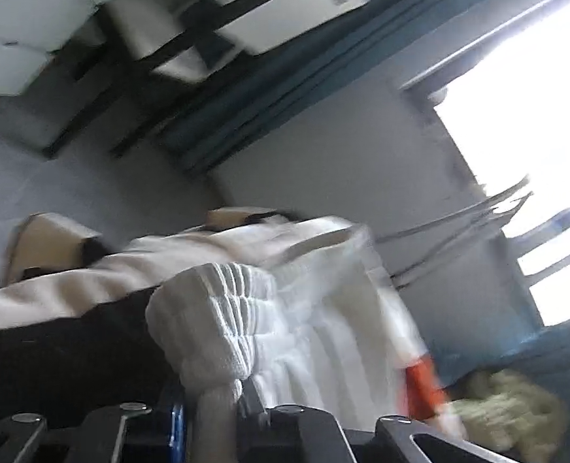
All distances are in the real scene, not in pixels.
Going straight from the point at column 113, row 226 to the point at column 348, row 156 covers 94 cm.
Of the point at column 348, row 156 and the point at column 107, row 25, the one nearer the lens is the point at column 107, row 25.
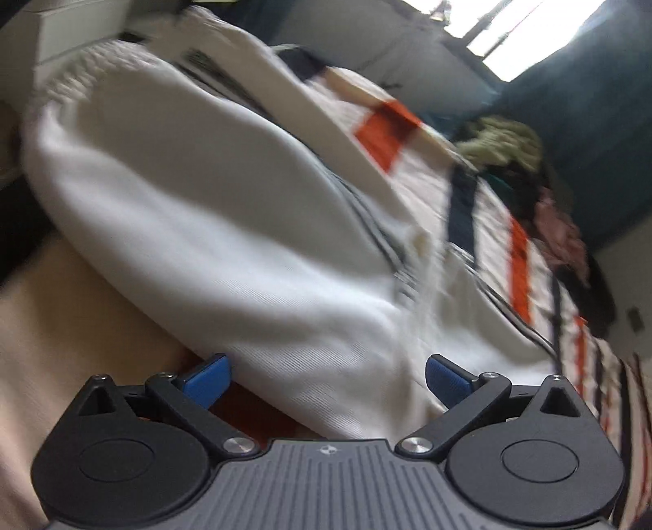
Going straight from the point at column 551, row 334 to the point at column 432, row 115 covers 127 cm.
Of the point at column 432, row 115 and the point at column 481, row 410, the one nearer the lens is the point at column 481, row 410.
